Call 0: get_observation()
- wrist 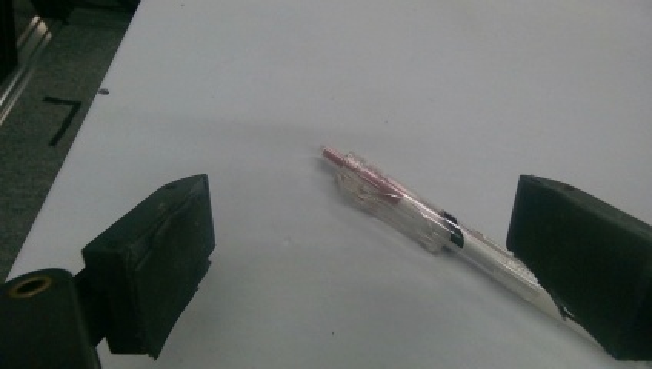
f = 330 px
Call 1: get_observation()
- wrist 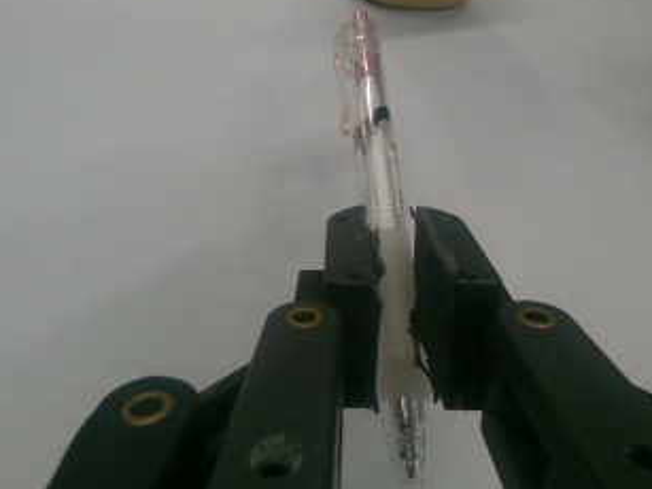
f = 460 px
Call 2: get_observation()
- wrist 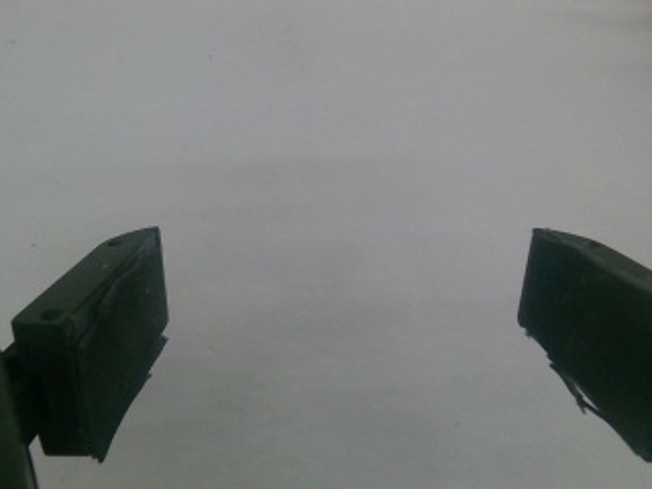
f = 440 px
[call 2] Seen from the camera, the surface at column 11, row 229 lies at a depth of 14cm.
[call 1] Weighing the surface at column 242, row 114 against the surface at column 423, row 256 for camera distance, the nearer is the surface at column 423, row 256.
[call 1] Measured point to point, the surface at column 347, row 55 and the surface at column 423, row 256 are 8cm apart.
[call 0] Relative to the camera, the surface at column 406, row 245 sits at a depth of 13cm.
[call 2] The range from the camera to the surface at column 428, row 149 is 19cm.
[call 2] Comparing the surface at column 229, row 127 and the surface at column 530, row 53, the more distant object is the surface at column 530, row 53.
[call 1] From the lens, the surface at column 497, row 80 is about 24cm away.
